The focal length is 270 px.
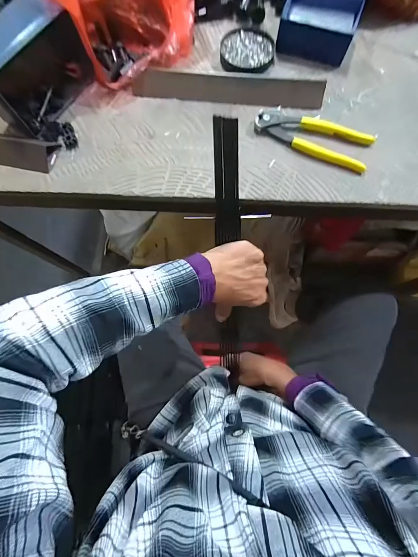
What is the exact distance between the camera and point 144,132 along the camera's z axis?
40.4 cm

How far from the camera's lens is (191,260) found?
27.2 centimetres

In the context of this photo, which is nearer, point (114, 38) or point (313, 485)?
point (313, 485)

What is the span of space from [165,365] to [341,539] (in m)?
0.344

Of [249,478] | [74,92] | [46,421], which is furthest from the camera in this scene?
[74,92]

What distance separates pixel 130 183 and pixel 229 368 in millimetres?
365

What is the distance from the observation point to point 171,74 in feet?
1.338

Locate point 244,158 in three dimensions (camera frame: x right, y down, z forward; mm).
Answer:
(51, -170, 386)

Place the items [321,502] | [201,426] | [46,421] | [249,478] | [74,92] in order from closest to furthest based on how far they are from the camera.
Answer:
[46,421], [321,502], [249,478], [201,426], [74,92]

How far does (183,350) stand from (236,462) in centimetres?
25.2

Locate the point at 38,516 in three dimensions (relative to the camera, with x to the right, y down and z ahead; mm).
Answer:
(-97, 136, 155)

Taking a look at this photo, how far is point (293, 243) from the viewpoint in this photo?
1129mm

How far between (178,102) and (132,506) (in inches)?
19.59

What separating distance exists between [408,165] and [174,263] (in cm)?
36.6

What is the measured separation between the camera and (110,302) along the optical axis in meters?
0.220

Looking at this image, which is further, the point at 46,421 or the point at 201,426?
the point at 201,426

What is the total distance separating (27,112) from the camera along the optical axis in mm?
380

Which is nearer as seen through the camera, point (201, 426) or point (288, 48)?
point (201, 426)

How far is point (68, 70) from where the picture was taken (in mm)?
430

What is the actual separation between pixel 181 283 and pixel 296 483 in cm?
20.4

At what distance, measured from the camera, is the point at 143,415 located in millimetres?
463

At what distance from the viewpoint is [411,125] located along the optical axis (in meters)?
0.402

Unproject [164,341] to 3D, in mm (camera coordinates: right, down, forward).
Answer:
(-79, 113, 488)
